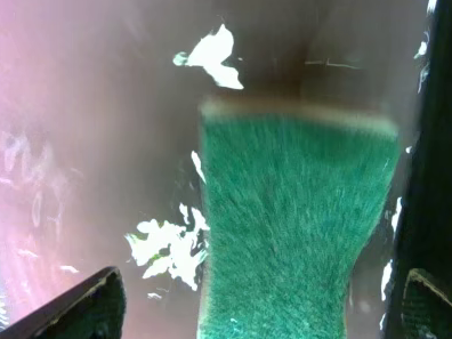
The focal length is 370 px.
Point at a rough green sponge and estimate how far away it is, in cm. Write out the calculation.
Position in the image: (300, 159)
Endpoints: (210, 229), (371, 233)
Size in the image = √((371 - 210)² + (233 - 229)²) = 161 px
Physical size ≈ 4.7 cm
Depth = focal length × physical size / size in the image = 370 × 4.7 / 161 = 10.8 cm
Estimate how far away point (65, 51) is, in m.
0.12
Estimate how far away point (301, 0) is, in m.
0.12
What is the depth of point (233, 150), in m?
0.10
